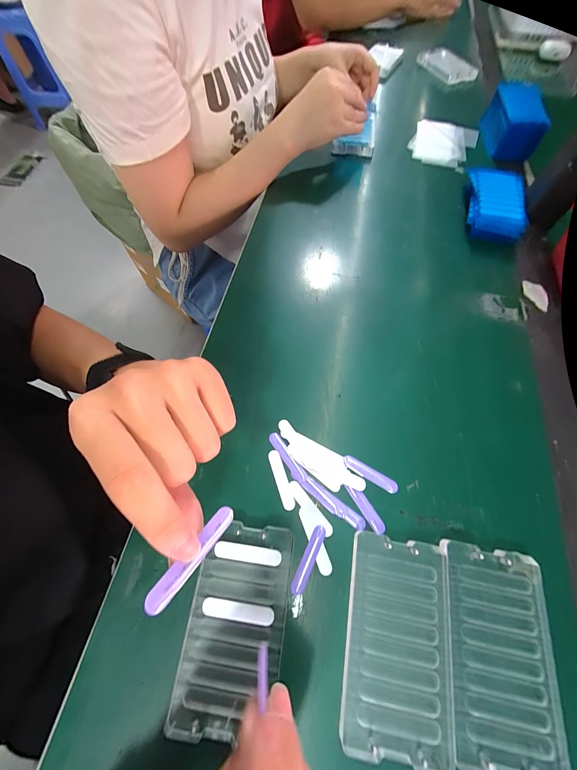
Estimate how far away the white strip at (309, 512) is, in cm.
23.1
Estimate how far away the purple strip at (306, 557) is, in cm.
21.7
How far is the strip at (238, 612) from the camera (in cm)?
19.5
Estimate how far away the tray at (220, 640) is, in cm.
19.8
